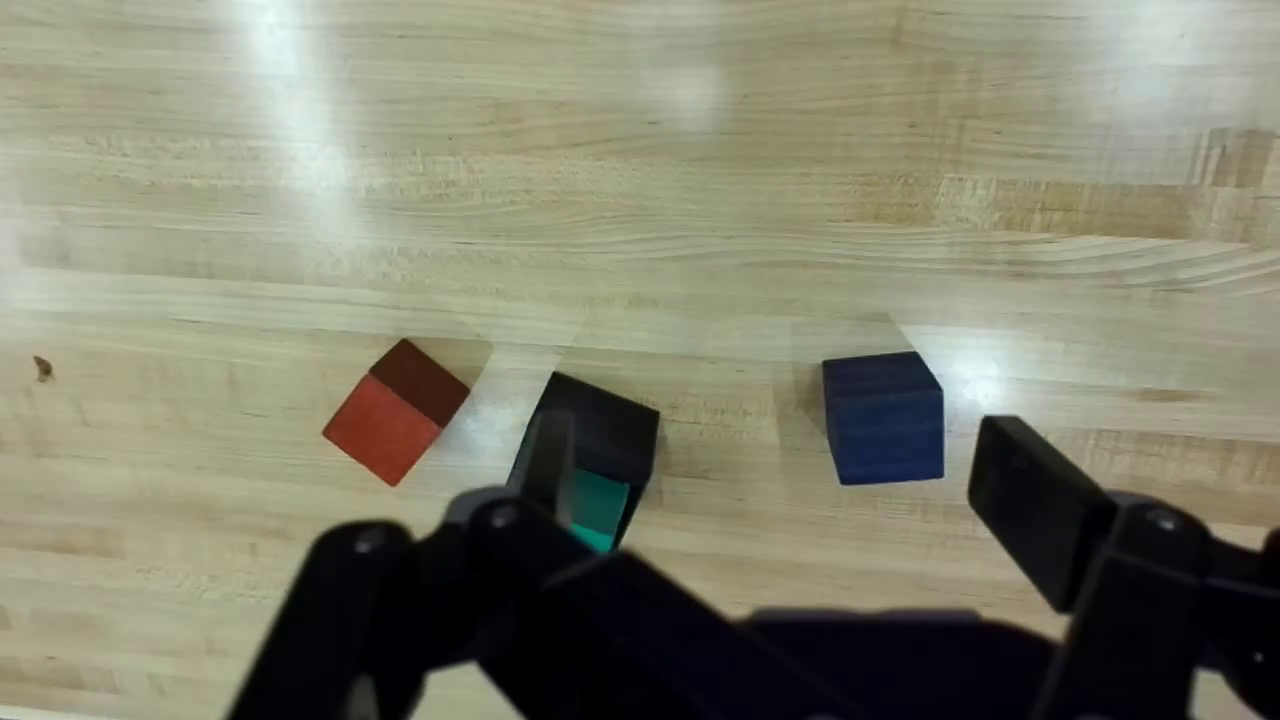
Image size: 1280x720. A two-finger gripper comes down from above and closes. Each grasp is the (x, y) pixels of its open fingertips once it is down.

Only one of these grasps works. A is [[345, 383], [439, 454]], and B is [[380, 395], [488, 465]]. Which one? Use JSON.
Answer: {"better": "A", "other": "finger_hits_object"}

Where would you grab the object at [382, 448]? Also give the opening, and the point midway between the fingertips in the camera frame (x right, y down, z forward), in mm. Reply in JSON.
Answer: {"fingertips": [[352, 368], [454, 444]], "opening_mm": 71, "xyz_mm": [-135, 26, 419]}

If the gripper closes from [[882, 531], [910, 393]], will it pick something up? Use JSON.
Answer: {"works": false, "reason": "finger_hits_object"}

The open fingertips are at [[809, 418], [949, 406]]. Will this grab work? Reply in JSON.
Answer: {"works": true}

